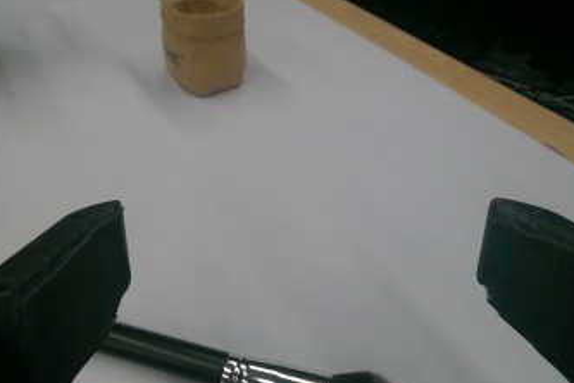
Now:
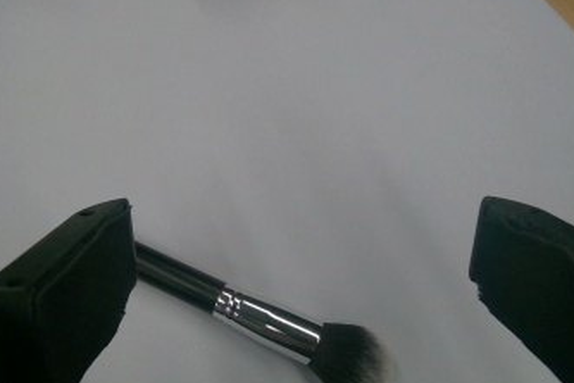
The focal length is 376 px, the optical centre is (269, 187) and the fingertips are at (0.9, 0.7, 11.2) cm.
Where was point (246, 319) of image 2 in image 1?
out of view
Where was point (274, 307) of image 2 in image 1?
[281, 367]
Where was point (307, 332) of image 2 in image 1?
out of view
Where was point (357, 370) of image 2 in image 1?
out of view
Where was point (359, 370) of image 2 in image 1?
out of view
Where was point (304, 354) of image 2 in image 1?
out of view
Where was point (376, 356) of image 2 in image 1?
out of view
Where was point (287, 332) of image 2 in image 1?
out of view
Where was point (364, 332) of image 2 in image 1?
[373, 375]
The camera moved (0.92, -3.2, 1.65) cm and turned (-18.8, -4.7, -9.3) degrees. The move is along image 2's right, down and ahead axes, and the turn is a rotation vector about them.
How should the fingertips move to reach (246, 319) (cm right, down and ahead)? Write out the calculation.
Same point in image 1: out of view, so can't triangulate
Depth ≈ 17.3 cm
Right of the camera = (x − centre x) × depth ÷ focal length = (246 − 269) × 17.3 ÷ 376 = -1.1 cm
Down from the camera = (y − centre y) × depth ÷ focal length = (319 − 187) × 17.3 ÷ 376 = 6.1 cm
Offset = (right, down, depth) − fingertips = (-1.1, 6.1, 17.3) − (0.9, 0.7, 11.2) = (-2.0, 5.4, 6.1) cm
Between the fingers? no
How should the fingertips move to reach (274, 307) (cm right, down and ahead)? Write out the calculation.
Same point in image 1: (281, 367)
Lens distortion: small
Without the rotation = (281, 367) rotated by (18.8, 4.7, 9.3) degrees = (292, 234)
Shift in y = 234 − 307 = -73 px
Pixels from centre = 234 − 187 = 47 px
Depth = (focal length × move down − pixels from centre × move ahead) ÷ shift = (376 × (-3.2) − 47 × 1.65) ÷ (-73) = (-1203.2 − 77.55) ÷ (-73) = -1280.75 ÷ (-73) = 17.5 cm
Right of the camera = (x − centre x) × depth ÷ focal length = (274 − 269) × 17.5 ÷ 376 = 0.2 cm
Down from the camera = (y − centre y) × depth ÷ focal length = (307 − 187) × 17.5 ÷ 376 = 5.6 cm
Offset = (right, down, depth) − fingertips = (0.2, 5.6, 17.5) − (0.9, 0.7, 11.2) = (-0.7, 4.9, 6.3) cm
Between the fingers? no
